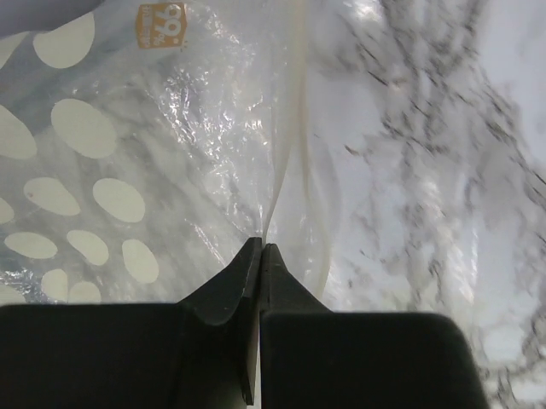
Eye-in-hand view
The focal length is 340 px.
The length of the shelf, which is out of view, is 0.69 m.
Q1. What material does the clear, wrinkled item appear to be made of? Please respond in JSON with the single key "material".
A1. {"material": "plastic"}

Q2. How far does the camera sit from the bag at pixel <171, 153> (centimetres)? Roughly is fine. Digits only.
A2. 21

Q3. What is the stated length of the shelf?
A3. The stated length of the shelf is 0.69 m.

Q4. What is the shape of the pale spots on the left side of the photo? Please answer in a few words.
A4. Round to oval.

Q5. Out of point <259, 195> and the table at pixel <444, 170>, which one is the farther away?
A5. point <259, 195>

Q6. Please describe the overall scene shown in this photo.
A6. A clear, wrinkled plastic bag or film with pale spots and a small orange printed mark lies on a white surface with grey, marble-like veining. The dark jaws of a gripper meet at the edge of the plastic near the bottom of the view. Bright reflections are visible on the surface to the right.

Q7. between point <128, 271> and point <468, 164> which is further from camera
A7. point <128, 271>

